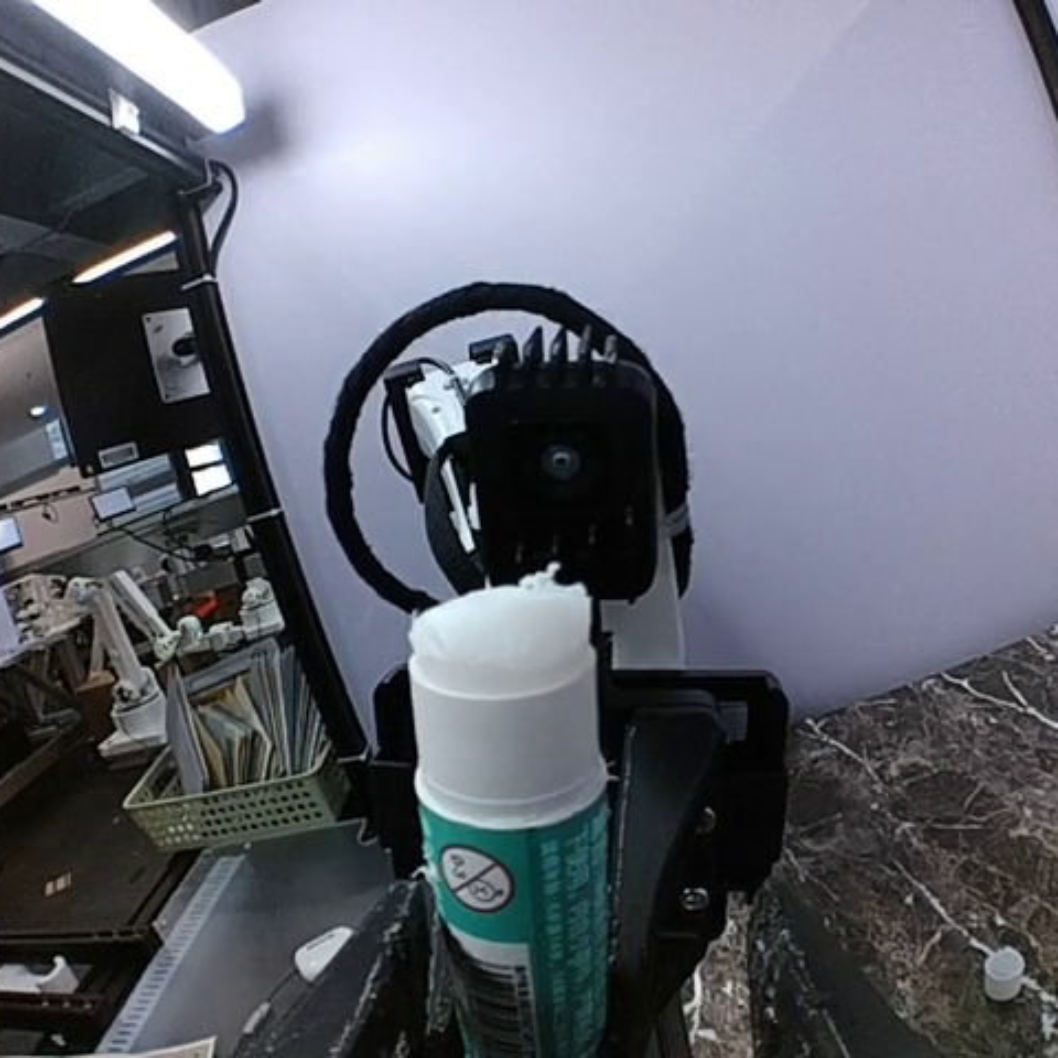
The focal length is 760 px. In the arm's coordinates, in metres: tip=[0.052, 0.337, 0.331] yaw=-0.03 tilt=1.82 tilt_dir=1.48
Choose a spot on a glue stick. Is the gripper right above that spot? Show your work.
Glue stick: at (510, 776)
Spot straight below the gripper: (588, 914)
Offset right in the image ≈ -0.002 m
Offset up in the image ≈ -0.011 m, after correcting for the viewing angle (in raw pixels, the point is above the landing spot)
Image right, in the arm's axes = (cos(yaw), sin(yaw)) = (cos(-0.03), sin(-0.03)) = (1.000, -0.030)
Image up, in the arm's axes = (-sin(yaw), cos(yaw)) = (0.030, 1.000)
Move = offset right × image right + offset up × image up = -0.002 × (1.000, -0.030) + (-0.011) × (0.030, 1.000) = (-0.002, -0.011) m
New position = tip + move = (0.052, 0.337) + (-0.002, -0.011) = (0.050, 0.326) m
Length of the move = √((-0.002)² + (-0.011)²) = 0.011 m
Lined up (within 0.02 m)? 0.011 < 0.02, so yes
